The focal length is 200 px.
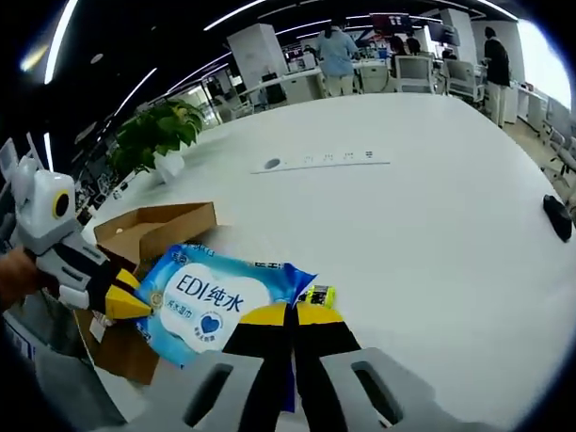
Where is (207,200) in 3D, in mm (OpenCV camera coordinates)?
(-179, -34, 416)

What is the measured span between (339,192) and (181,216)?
235 mm

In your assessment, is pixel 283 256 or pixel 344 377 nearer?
pixel 344 377

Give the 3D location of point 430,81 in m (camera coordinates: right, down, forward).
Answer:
(1.578, -1.504, 1.384)

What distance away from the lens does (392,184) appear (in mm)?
278

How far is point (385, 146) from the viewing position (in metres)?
0.359

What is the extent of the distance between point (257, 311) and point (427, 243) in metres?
0.204

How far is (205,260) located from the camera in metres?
0.170

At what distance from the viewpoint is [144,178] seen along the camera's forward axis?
0.876m

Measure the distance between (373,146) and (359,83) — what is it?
259.9 centimetres

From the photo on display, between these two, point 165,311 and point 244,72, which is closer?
point 165,311

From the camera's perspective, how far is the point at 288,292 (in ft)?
0.415

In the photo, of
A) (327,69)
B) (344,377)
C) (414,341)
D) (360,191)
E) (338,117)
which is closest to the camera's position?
(344,377)

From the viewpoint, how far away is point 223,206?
14.80 inches

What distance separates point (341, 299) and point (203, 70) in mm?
7010

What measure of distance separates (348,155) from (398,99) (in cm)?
48.4

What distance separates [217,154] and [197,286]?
1.879 ft

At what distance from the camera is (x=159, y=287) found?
0.152 metres

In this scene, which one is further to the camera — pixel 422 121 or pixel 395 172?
pixel 422 121

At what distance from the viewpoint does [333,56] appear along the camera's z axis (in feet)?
5.854

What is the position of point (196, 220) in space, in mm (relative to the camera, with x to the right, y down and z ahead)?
(-135, 7, 271)

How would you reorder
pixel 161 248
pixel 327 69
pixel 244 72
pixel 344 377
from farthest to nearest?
1. pixel 244 72
2. pixel 327 69
3. pixel 161 248
4. pixel 344 377

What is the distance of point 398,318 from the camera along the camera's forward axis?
0.149 metres
